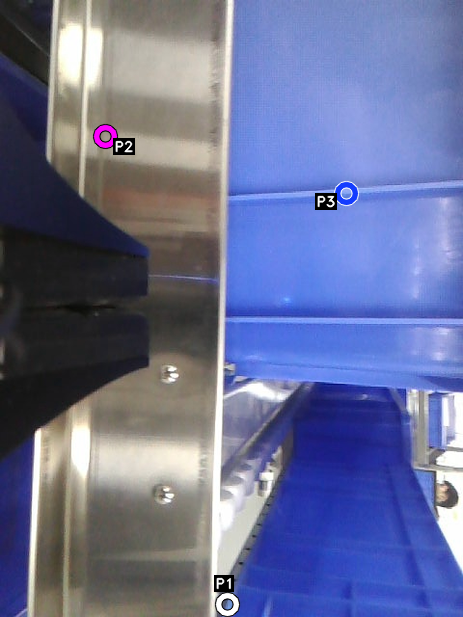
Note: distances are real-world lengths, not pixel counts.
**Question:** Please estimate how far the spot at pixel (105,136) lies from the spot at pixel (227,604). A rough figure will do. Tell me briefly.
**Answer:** About 0.31 m, straight-line.

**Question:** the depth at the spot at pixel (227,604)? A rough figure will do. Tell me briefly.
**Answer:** The camera is 0.33 m from the spot at pixel (227,604).

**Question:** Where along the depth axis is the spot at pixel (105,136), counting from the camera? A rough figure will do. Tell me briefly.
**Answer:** 0.25 m from the camera.

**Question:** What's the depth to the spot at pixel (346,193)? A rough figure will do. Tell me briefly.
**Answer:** Roughly 0.24 m.

